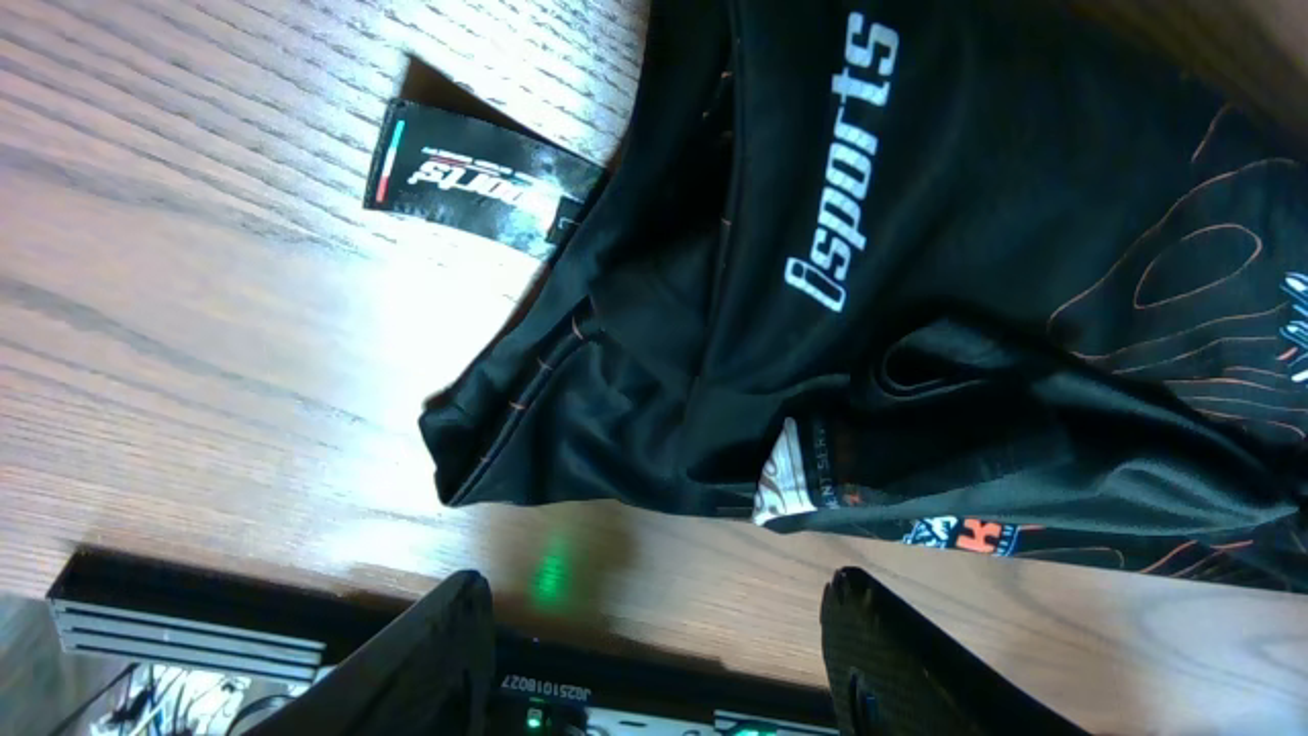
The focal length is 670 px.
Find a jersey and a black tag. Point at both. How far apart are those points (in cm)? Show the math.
Jersey: pixel (982, 307), depth ≈ 15.6 cm
Black tag: pixel (481, 172), depth ≈ 14.9 cm
Difference in the image plane ≈ 12.0 cm
Depth difference = 15.6 − 14.9 = 0.7 cm
Straight-line distance = √(difference in the image plane² + depth difference²) = √(12.0² + 0.7²) = 12.0 cm
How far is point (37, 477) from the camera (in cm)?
23.3
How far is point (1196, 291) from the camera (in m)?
0.16
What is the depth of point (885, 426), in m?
0.17
